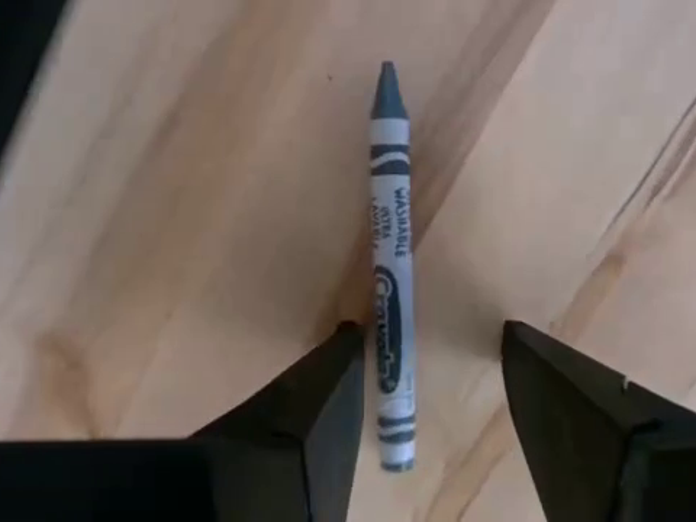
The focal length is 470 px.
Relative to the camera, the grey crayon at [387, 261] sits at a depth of 102 mm.
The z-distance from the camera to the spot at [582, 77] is 99 mm.
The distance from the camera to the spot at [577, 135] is 101 mm.
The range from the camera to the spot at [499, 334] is 109 mm.
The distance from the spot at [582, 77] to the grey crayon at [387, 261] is 60 mm.
